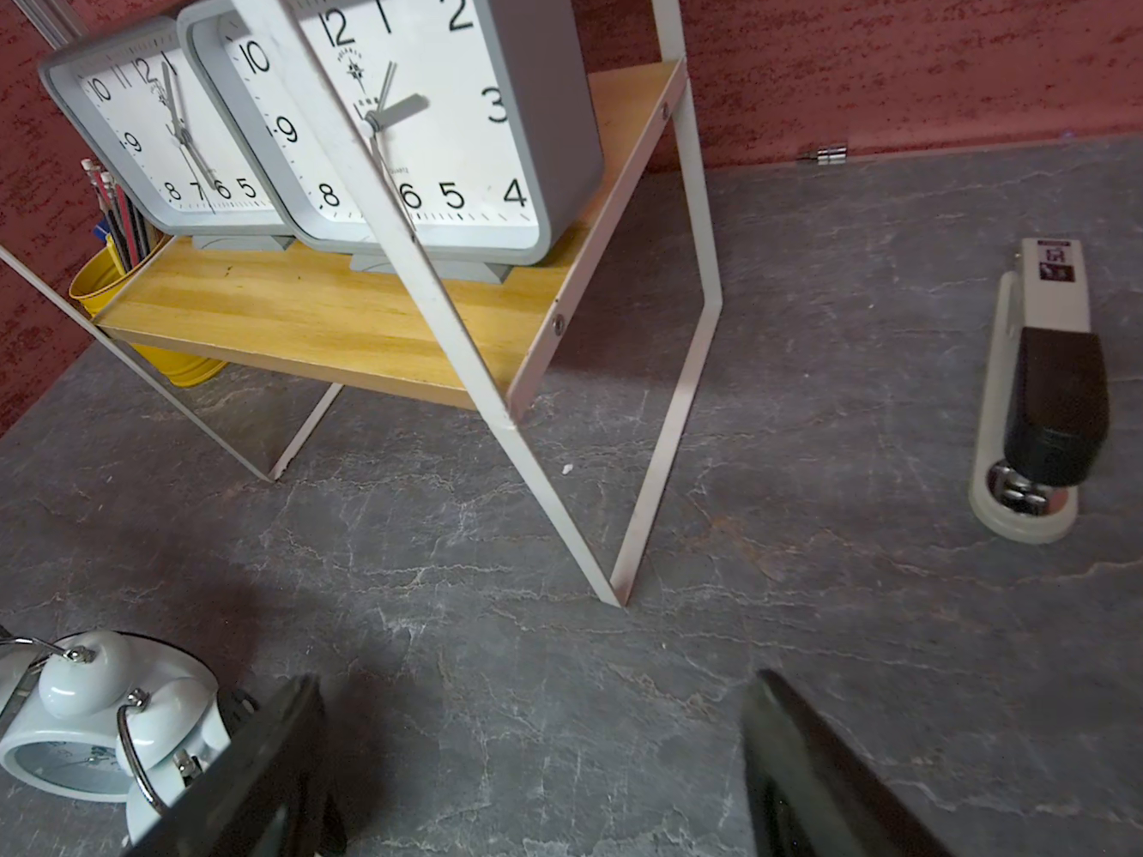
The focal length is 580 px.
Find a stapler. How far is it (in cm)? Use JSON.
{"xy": [1042, 431], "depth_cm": 22.2}
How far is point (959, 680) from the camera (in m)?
0.233
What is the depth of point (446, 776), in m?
0.275
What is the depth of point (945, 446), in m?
0.290
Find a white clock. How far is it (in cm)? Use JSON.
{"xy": [120, 81], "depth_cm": 28.8}
